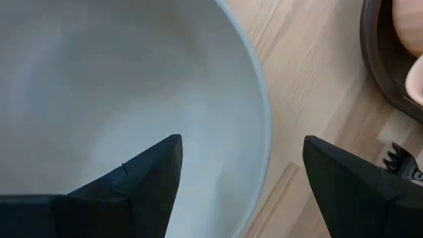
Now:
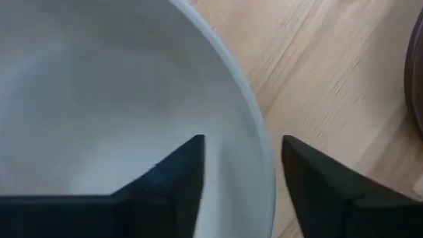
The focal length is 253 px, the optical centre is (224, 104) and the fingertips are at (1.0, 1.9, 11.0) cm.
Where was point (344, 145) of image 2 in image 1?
[320, 103]
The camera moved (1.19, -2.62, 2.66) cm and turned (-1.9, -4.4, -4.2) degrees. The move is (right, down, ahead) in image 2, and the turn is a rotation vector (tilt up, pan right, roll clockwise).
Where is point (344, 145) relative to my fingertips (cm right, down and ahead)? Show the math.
Match in image 1: (320, 103)
Lens distortion: small
Without the rotation = (320, 103) rotated by (1.9, 4.4, 4.2) degrees = (343, 102)
Shift in y = 102 - 145 = -43 px
Pixels from centre = 102 - 104 = -2 px
Depth = (focal length * move down - pixels from centre * move ahead) / shift = (253 * (-2.62) - (-2) * 2.66) / (-43) = (-662.86 - (-5.32)) / (-43) = -657.54 / (-43) = 15.3 cm
Right of the camera = (x - centre x) * depth / focal length = (344 - 224) * 15.3 / 253 = 7.3 cm
Down from the camera = (y - centre y) * depth / focal length = (145 - 104) * 15.3 / 253 = 2.5 cm
From the fingertips = (right, down, depth) - fingertips = (7.3, 2.5, 15.3) - (1.0, 1.9, 11.0) = (6.3, 0.6, 4.3) cm
Would closing now pinch that exact spot? no
